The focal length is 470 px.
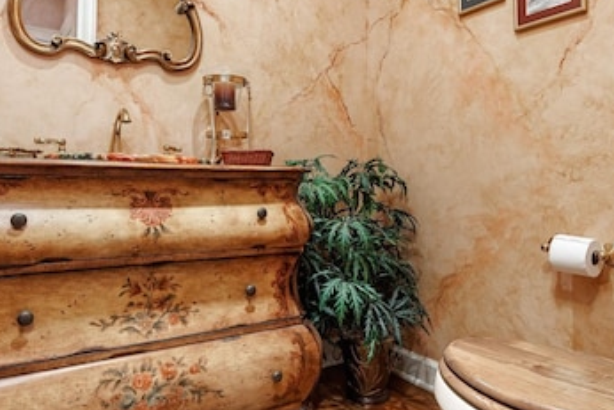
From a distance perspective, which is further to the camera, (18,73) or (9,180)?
(18,73)

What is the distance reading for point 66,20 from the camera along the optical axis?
1660 millimetres

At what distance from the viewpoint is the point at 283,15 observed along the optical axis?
215 centimetres

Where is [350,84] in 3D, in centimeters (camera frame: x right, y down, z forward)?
(22, -63, 237)

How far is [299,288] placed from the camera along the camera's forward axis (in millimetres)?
1875

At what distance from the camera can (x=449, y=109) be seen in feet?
6.48

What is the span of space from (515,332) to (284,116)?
4.31ft

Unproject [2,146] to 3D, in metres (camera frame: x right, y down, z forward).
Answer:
(-1.04, -0.20, 1.56)

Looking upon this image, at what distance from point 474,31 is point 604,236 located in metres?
0.92

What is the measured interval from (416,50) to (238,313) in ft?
4.66

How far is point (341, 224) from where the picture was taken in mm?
1793

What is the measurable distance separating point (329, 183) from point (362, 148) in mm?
608

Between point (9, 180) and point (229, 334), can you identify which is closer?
point (9, 180)

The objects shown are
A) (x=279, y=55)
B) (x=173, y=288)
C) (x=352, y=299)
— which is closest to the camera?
(x=173, y=288)

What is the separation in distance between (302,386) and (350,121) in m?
1.32

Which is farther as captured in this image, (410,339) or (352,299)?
(410,339)

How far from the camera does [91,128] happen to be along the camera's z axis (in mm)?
1717

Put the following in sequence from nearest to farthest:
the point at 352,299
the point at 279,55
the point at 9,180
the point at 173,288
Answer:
the point at 9,180 < the point at 173,288 < the point at 352,299 < the point at 279,55

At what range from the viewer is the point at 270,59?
6.96ft

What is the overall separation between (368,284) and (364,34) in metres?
1.34

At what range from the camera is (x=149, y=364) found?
1.31m

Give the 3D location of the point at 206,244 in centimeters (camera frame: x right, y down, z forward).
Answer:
(-31, 12, 142)

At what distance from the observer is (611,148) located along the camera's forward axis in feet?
4.85
